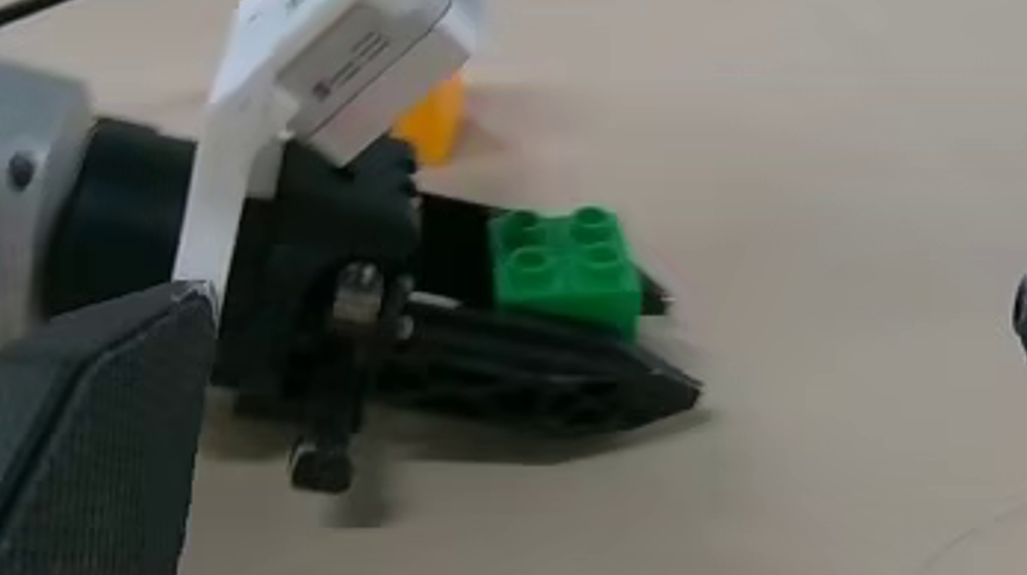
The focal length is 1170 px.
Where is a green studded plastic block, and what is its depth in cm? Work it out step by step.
Pixel: (565, 269)
Opposite edges: (494, 272), (635, 272)
Size in the image = 635 - 494 = 141 px
Physical size ≈ 3.2 cm
Distance = focal length · physical size / size in the image = 1170 · 3.2 / 141 = 26.6 cm
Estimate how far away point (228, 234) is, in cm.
21.3
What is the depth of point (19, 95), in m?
0.226
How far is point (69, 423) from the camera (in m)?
0.070
